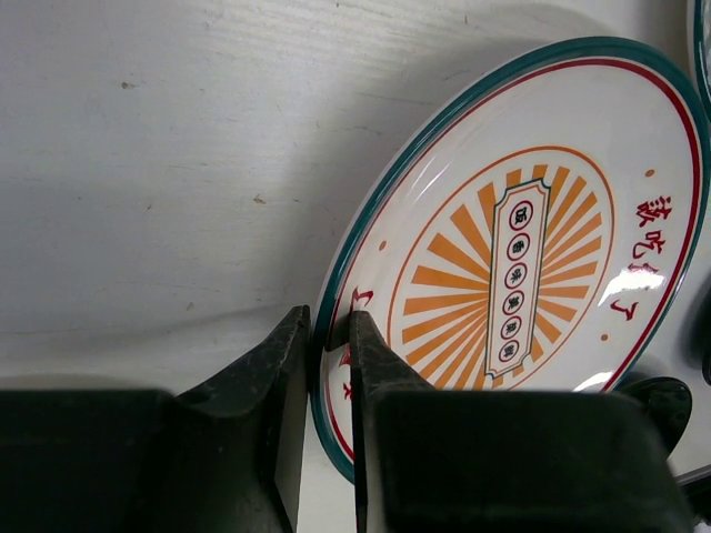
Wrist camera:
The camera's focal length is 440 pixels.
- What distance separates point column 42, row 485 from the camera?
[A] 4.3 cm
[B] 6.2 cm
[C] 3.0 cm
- [C]
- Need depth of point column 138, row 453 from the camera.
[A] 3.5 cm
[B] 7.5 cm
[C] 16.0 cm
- [A]
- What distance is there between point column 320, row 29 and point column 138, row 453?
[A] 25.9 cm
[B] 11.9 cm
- [B]
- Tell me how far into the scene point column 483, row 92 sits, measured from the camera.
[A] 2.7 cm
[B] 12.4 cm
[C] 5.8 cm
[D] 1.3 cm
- [B]
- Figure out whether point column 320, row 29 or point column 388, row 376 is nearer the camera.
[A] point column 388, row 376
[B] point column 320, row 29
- [A]
